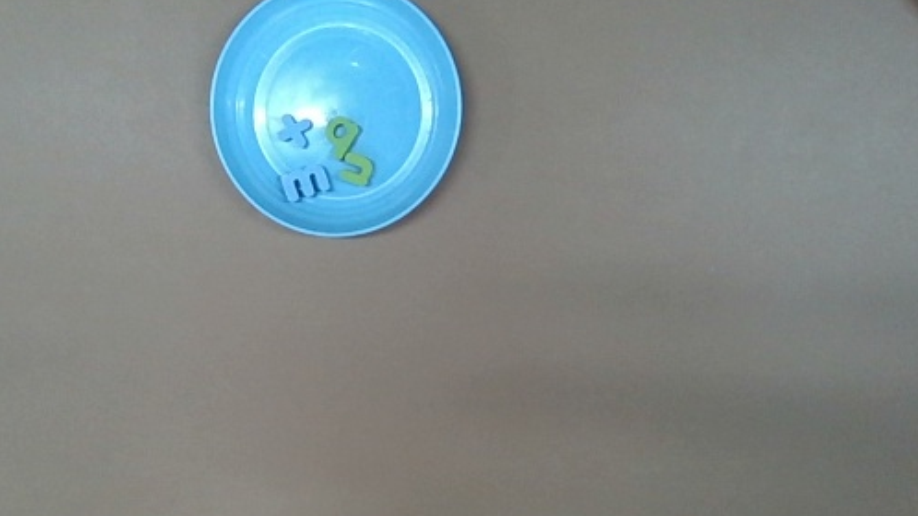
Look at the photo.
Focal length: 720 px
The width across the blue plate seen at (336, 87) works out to 7.8 inches.
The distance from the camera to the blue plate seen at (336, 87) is 22.7 inches.
